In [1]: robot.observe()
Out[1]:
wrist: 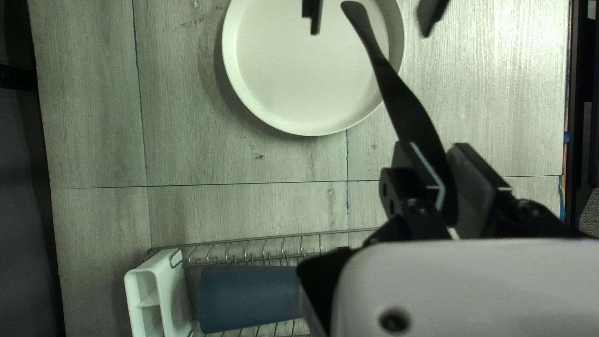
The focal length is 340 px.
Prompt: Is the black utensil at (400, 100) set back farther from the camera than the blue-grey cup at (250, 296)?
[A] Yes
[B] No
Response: B

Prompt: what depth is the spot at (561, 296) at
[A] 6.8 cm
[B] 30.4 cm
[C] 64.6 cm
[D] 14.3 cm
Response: A

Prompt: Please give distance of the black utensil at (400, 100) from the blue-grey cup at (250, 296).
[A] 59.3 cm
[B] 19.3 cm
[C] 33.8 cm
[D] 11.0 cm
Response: C

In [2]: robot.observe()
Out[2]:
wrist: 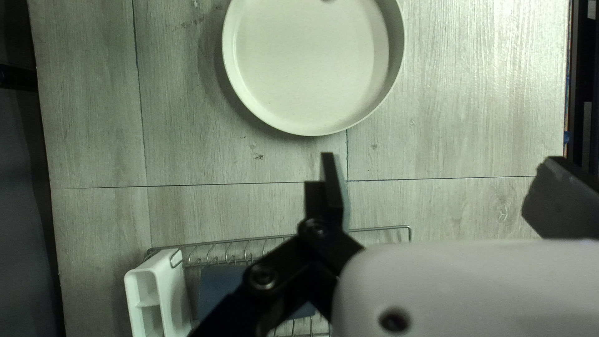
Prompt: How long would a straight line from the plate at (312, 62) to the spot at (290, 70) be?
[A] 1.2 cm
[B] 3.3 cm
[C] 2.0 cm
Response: B

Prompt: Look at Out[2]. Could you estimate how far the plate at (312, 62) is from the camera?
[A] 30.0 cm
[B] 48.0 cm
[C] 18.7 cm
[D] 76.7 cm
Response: B

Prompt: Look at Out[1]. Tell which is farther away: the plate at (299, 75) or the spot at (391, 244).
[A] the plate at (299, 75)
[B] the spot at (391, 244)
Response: A

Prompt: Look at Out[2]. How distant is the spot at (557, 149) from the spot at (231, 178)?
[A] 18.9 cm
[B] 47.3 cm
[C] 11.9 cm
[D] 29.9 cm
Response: B

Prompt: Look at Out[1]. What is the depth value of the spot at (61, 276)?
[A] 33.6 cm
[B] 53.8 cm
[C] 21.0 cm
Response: B

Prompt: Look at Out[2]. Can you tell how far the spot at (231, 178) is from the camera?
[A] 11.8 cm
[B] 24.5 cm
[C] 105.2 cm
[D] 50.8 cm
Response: D

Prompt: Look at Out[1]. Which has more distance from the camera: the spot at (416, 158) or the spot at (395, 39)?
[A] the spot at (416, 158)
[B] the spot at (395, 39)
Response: B

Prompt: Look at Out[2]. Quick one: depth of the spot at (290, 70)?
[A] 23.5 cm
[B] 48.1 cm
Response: B

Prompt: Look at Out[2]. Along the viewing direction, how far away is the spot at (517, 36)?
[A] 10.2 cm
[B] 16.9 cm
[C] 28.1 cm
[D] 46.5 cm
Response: D

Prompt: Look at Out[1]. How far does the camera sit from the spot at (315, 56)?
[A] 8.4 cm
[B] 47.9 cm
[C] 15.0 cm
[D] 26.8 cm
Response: B

